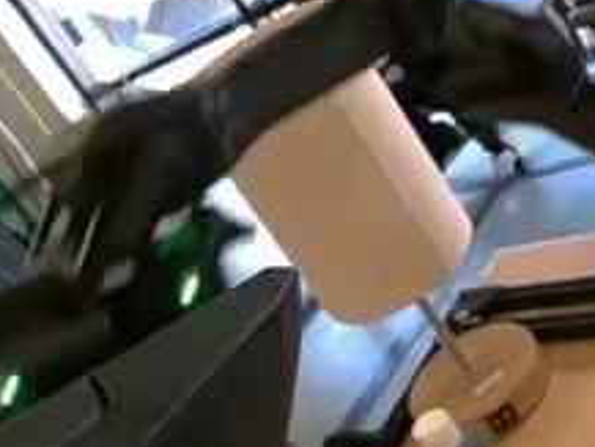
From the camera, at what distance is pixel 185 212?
40.8 centimetres

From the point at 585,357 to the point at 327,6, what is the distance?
50.9cm

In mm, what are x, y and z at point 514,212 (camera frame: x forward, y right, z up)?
(3086, 771, 39)

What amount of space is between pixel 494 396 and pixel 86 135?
0.537 m

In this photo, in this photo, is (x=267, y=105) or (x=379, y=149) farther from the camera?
(x=379, y=149)

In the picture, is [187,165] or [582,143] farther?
[582,143]

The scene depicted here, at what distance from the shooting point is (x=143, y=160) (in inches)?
15.47

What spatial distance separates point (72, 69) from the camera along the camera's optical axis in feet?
18.386

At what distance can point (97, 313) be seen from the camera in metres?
0.390

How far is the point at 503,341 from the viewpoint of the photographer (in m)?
0.875

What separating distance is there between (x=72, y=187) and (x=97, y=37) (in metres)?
5.134

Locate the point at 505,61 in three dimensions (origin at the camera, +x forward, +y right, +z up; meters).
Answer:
(0.525, 0.127, 0.099)

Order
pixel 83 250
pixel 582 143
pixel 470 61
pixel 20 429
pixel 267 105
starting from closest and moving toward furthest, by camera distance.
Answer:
pixel 20 429, pixel 83 250, pixel 267 105, pixel 470 61, pixel 582 143

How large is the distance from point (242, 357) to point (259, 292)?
1.5cm

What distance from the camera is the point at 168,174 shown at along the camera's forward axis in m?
0.396

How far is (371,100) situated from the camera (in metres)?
0.715

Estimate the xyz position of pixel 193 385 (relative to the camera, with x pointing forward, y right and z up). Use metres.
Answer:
(0.076, -0.008, -0.013)

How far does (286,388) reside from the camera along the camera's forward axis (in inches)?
4.03

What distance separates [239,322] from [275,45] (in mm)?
374

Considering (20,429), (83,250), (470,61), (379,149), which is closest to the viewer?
(20,429)

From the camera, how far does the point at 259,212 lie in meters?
0.790

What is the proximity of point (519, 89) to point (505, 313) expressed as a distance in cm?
45.6

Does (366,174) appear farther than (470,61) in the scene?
Yes
